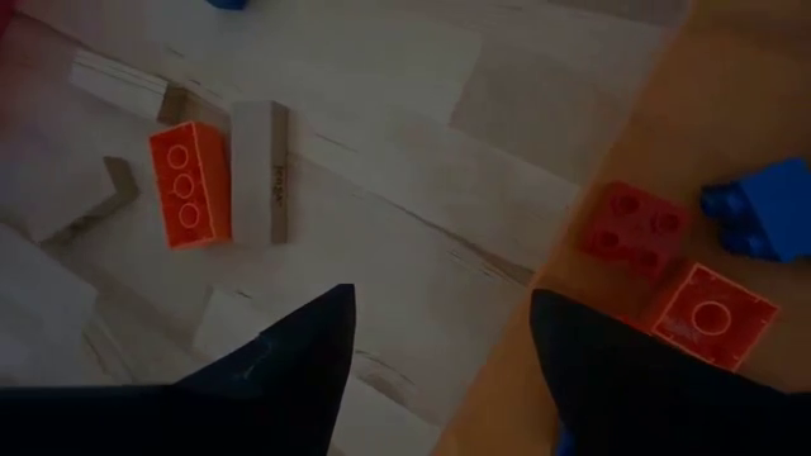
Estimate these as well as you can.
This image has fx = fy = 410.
In its own frame, the gripper should go toward the wooden block at (260, 171) by 89 millimetres to the left and 8 millimetres up.
The remaining forward travel before the fingers are even with the wooden block at (260, 171) is 117 millimetres.
The orange brick at (190, 184) lies to the gripper's left.
